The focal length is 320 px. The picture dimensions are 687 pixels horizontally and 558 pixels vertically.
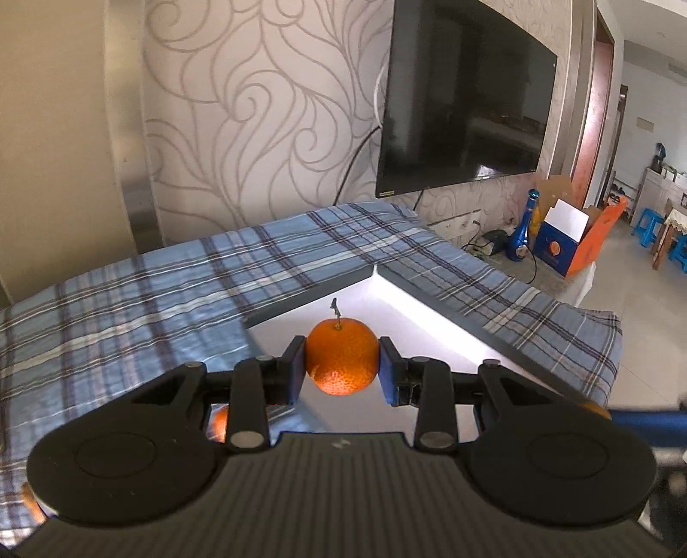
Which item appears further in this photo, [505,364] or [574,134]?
[574,134]

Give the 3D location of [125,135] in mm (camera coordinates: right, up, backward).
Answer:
(-320, 198, -361)

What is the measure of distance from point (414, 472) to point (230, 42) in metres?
0.604

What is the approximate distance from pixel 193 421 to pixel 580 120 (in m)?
2.166

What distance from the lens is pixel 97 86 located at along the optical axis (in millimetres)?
301

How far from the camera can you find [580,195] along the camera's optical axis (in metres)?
2.089

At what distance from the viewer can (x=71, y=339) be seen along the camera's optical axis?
0.274m

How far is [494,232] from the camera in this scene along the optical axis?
4.158 ft

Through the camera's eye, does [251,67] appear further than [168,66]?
Yes

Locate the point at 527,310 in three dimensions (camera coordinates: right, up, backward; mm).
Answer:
(242, -54, -369)

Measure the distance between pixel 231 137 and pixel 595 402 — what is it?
2.199ft

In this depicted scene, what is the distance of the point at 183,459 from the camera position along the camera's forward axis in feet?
0.165

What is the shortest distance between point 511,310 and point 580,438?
14.41 inches

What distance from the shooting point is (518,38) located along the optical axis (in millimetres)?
690

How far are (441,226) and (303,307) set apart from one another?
83.9cm

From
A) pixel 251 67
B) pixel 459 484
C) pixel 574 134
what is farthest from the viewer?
pixel 574 134

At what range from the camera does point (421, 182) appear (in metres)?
0.760

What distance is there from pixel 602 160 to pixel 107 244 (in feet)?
12.453

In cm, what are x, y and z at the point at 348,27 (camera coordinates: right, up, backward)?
(1.2, 50.0, -52.3)

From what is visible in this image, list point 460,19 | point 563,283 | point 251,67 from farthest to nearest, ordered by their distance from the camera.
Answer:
point 563,283 → point 460,19 → point 251,67

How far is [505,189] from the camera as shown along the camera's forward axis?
1245 millimetres

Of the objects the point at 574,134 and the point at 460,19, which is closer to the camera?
the point at 460,19

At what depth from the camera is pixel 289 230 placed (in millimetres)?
499
